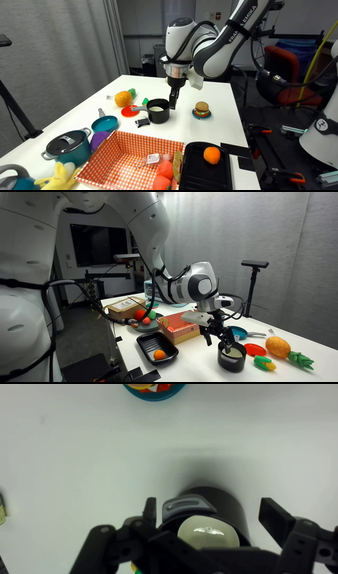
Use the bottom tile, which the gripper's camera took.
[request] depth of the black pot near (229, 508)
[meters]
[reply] 0.225 m.
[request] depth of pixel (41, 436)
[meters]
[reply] 0.303 m.
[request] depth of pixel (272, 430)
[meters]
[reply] 0.220 m.
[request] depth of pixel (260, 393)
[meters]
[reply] 0.208 m.
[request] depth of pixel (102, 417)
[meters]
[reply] 0.265 m.
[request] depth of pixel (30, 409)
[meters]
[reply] 0.287 m.
